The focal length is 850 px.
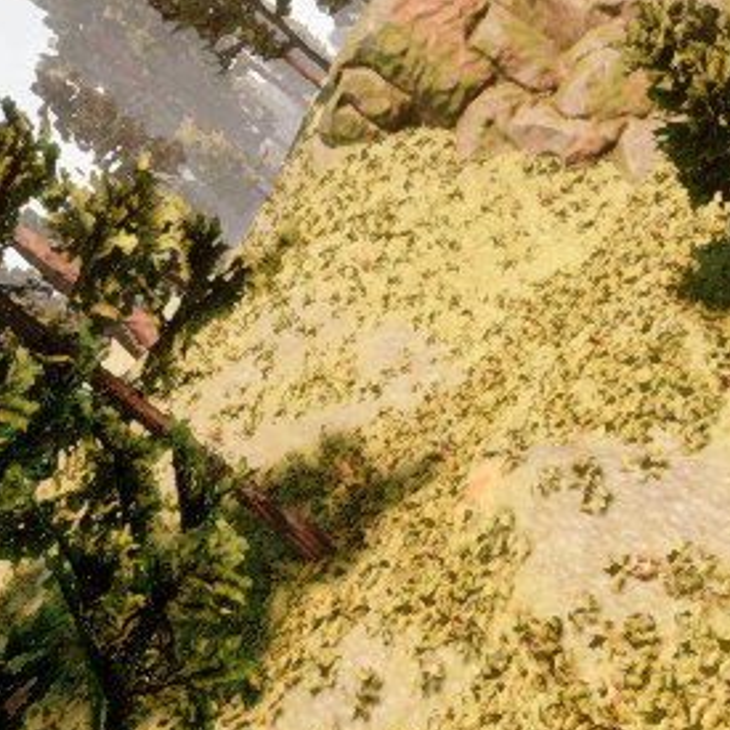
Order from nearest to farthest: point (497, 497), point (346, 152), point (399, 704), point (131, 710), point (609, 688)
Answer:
point (131, 710) < point (609, 688) < point (399, 704) < point (497, 497) < point (346, 152)

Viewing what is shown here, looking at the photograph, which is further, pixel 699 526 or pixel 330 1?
pixel 330 1

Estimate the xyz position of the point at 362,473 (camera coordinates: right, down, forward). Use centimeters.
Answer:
(3, 275, 2169)

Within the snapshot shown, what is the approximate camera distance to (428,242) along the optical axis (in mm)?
28743

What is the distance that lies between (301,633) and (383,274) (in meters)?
14.5

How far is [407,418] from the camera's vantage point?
24.7 meters

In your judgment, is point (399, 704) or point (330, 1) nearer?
point (399, 704)

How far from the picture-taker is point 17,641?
33.2 feet

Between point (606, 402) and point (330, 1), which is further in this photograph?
point (330, 1)

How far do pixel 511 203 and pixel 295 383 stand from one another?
939cm

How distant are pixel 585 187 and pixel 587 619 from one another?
1805cm

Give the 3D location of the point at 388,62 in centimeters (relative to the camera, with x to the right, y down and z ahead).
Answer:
(97, -1073, 3010)

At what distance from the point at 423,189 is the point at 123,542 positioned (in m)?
24.4

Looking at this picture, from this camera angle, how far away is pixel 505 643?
1385 centimetres

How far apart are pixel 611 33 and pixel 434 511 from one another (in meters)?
20.0

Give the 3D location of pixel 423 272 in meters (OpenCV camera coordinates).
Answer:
(2.08, -3.13, 28.47)

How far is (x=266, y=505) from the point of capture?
1925 cm

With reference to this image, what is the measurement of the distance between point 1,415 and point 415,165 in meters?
25.2

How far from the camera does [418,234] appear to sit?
95.4 feet

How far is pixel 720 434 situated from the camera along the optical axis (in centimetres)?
1504

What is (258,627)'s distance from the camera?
18.6m

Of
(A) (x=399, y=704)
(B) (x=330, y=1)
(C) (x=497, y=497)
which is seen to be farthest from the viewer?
(B) (x=330, y=1)

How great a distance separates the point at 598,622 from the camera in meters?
13.2
